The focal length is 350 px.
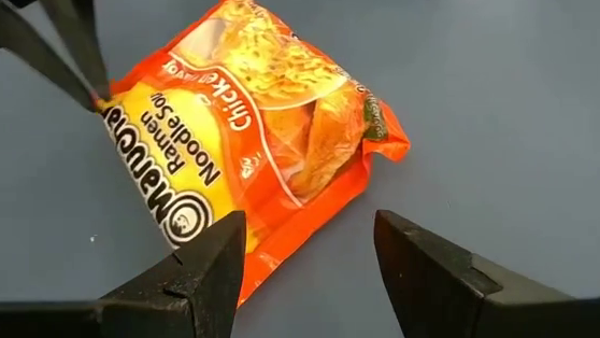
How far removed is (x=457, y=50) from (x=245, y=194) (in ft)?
0.452

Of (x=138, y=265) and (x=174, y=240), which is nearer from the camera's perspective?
(x=174, y=240)

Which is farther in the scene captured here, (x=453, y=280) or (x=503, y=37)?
(x=503, y=37)

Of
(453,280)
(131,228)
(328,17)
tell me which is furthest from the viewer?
(328,17)

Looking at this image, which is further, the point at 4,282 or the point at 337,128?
the point at 4,282

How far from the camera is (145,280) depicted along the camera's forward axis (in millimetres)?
63

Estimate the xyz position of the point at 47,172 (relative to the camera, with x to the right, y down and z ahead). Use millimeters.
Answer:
(-161, 2, 214)

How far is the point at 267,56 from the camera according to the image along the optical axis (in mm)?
165

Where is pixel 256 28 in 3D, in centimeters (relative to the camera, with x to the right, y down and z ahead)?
(-2.2, -7.1, 17.7)

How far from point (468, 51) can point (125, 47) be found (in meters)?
0.228

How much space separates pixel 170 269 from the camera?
67 mm

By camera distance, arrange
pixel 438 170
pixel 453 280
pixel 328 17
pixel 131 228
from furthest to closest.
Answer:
pixel 328 17 > pixel 131 228 > pixel 438 170 > pixel 453 280

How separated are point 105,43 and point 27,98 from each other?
2.80 inches

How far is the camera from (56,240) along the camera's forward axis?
19.1 cm

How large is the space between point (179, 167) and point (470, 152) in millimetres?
130

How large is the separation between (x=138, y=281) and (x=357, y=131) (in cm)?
10.3

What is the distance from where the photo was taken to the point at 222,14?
0.607 feet

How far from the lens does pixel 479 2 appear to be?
0.200m

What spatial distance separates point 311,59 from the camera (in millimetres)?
159

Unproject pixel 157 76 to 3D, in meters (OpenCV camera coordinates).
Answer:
(-0.071, -0.046, 0.170)

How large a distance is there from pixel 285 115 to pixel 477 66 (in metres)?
0.108

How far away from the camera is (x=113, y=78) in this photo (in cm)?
24.0

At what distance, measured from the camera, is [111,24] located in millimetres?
267
